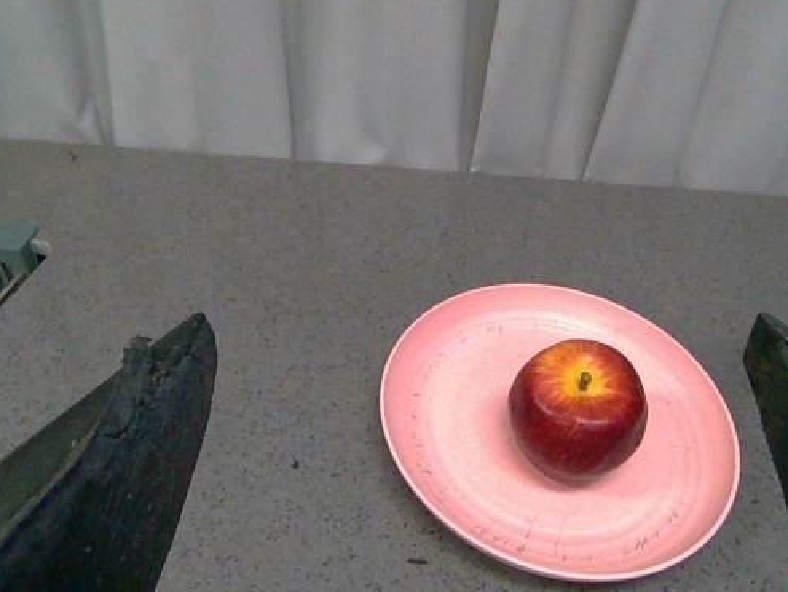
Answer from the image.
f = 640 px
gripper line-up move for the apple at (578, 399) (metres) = right 0.082, down 0.200
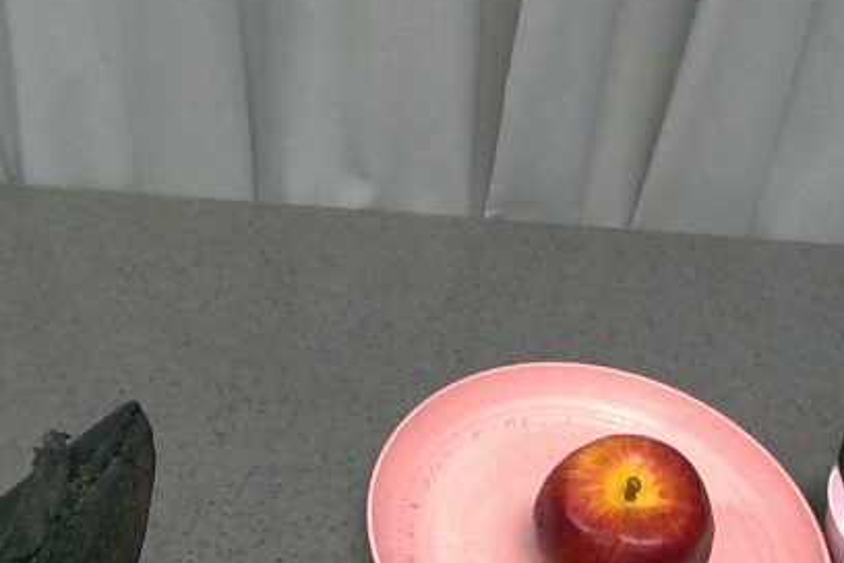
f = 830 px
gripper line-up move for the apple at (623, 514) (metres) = right 0.082, down 0.202
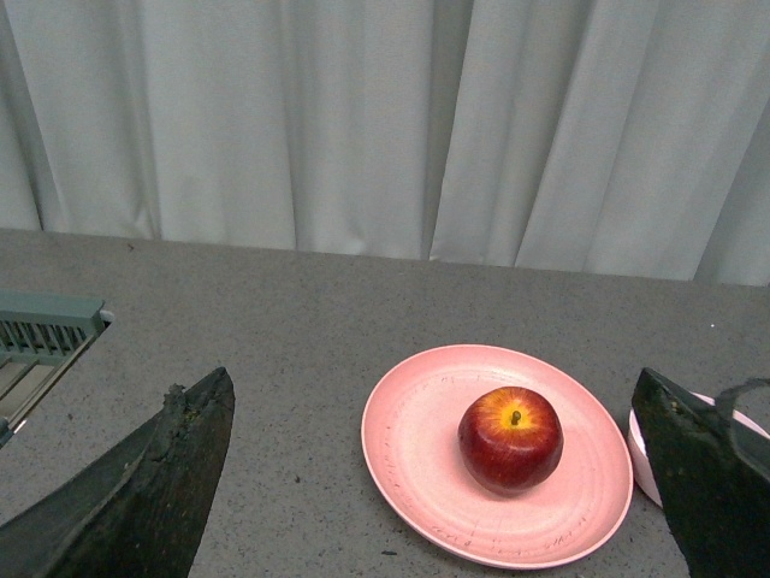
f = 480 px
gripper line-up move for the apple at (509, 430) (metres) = right 0.084, down 0.200
